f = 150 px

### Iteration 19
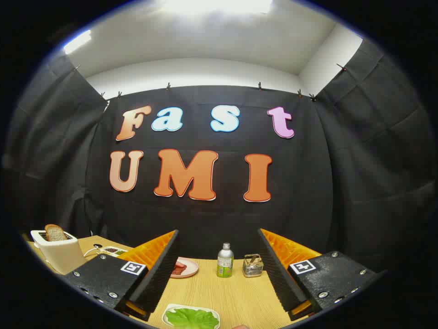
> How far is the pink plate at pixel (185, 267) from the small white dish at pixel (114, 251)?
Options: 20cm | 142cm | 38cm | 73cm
38cm
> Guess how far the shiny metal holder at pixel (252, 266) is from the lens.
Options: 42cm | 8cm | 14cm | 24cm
42cm

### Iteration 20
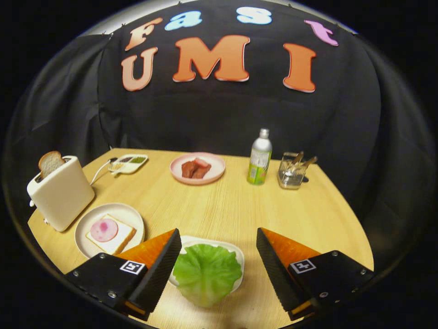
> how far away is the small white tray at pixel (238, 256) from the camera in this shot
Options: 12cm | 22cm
22cm
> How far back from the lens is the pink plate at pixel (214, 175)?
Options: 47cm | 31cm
47cm
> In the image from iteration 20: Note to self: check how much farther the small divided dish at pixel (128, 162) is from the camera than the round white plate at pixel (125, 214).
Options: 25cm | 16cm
25cm
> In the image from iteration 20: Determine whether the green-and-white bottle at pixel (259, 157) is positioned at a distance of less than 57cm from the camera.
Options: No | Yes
Yes

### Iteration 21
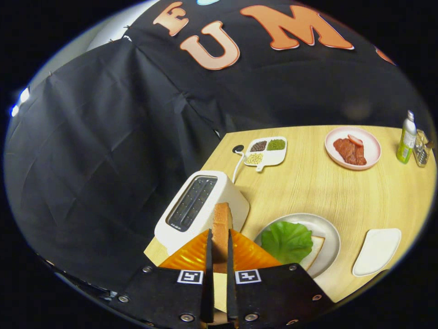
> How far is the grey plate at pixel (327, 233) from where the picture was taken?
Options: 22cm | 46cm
22cm
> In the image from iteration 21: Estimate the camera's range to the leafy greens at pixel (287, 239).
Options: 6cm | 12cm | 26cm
26cm
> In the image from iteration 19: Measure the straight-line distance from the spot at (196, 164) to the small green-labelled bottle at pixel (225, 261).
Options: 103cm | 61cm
61cm

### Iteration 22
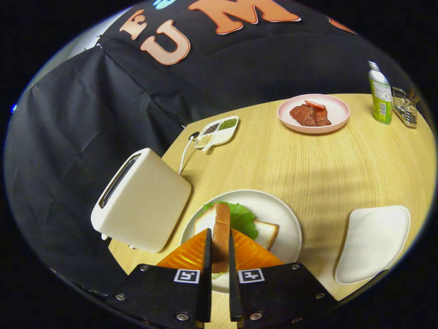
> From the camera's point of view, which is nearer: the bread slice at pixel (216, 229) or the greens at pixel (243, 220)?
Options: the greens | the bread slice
the bread slice
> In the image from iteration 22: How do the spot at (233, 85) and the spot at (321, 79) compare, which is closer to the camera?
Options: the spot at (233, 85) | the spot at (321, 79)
the spot at (321, 79)
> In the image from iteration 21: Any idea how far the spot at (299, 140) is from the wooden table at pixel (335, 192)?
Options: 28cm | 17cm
28cm

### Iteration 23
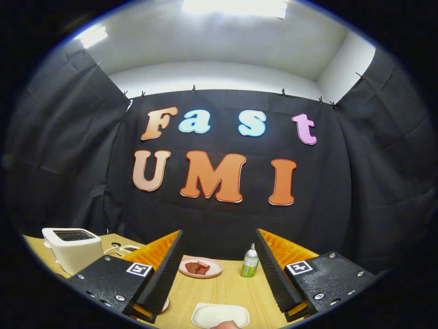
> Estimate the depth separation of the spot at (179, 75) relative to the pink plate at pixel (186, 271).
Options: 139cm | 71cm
139cm
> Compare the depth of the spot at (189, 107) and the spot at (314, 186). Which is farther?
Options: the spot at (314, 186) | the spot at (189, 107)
the spot at (189, 107)
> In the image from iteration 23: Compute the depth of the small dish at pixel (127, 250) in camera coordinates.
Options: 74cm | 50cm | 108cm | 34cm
50cm
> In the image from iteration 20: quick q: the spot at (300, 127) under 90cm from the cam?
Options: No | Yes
Yes
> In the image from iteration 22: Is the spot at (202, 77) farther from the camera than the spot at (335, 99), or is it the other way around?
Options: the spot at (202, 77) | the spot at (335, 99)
the spot at (202, 77)
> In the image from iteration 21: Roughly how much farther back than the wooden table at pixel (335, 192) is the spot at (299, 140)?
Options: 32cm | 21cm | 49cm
21cm
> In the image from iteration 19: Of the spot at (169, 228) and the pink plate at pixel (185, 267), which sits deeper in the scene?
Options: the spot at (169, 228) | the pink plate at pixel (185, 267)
the spot at (169, 228)
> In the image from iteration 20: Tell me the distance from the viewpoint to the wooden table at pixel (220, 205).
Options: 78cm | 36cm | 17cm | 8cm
36cm
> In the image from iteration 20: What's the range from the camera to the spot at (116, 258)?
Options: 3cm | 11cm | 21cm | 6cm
6cm
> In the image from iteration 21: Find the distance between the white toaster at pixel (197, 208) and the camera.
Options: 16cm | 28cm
28cm
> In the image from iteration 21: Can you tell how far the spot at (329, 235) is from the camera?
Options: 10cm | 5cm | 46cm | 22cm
22cm
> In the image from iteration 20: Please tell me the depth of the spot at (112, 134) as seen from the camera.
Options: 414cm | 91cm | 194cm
91cm
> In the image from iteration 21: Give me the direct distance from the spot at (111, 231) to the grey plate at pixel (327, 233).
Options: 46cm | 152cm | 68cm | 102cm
102cm
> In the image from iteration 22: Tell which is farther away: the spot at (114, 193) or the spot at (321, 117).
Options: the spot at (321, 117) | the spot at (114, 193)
the spot at (321, 117)
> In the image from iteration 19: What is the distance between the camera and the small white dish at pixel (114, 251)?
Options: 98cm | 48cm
48cm
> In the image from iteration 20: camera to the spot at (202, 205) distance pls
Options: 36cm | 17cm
36cm
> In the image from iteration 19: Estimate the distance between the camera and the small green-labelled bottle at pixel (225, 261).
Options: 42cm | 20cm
42cm
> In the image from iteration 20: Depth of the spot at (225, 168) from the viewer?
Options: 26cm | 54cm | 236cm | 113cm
54cm
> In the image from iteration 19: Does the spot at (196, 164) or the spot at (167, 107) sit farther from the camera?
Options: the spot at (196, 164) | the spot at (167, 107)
the spot at (167, 107)
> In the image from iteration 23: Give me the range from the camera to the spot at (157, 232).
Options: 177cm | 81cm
81cm
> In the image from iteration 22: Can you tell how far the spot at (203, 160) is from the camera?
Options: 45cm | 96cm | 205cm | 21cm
45cm
